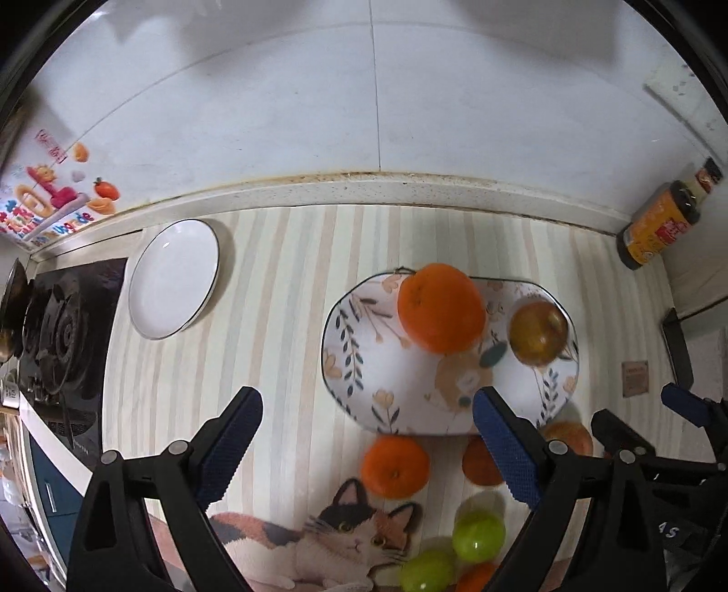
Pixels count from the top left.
the surface at (584,395) z-depth (metres): 0.247
the surface at (406,543) vs the surface at (192,359) closest: surface at (406,543)
the surface at (443,115) depth (metres): 0.211
the surface at (301,308) observed depth (metres): 0.303
sensor-to-surface at (211,355) distance (metres): 0.293
the surface at (277,223) depth (from camera) (metres): 0.340
3D dist the surface at (406,543) to the surface at (584,395) (metres): 0.264
Euclidean the surface at (301,308)–the surface at (211,355) (metres): 0.126
